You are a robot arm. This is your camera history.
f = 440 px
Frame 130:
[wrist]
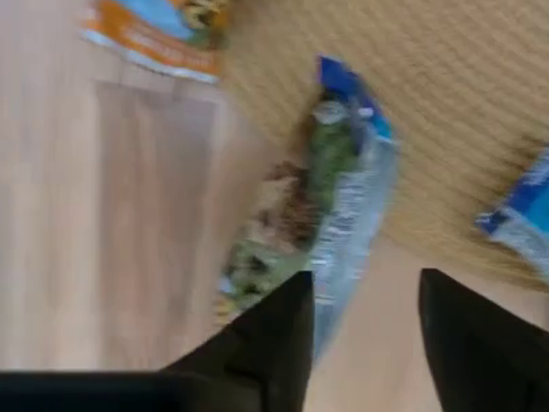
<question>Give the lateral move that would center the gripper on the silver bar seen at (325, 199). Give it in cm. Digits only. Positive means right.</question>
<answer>-1.1</answer>
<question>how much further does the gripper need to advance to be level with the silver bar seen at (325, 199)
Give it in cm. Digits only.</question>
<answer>2.9</answer>
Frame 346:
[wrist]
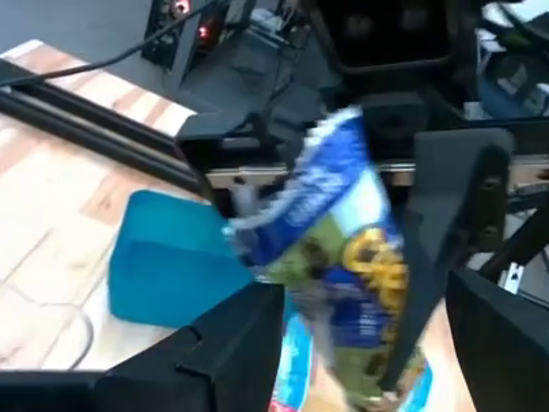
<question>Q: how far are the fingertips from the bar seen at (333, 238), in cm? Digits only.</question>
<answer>2.2</answer>
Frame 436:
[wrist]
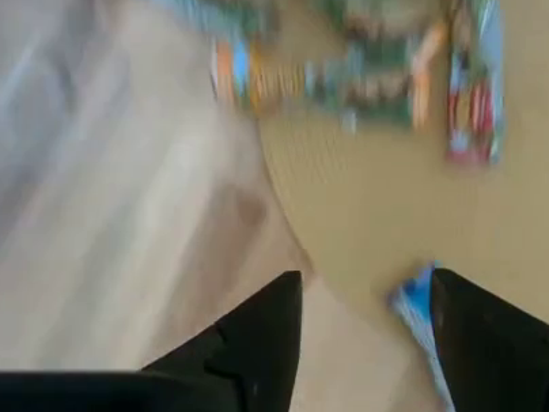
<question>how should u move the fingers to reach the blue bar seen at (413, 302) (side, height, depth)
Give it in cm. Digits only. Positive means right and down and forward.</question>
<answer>[4.3, 9.2, 14.7]</answer>
